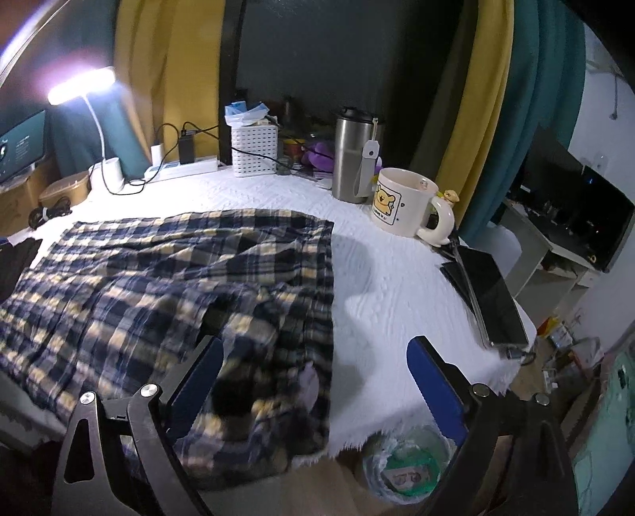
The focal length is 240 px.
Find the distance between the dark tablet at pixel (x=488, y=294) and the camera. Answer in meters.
0.249
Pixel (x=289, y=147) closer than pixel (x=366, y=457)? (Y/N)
N
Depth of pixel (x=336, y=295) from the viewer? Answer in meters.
0.255
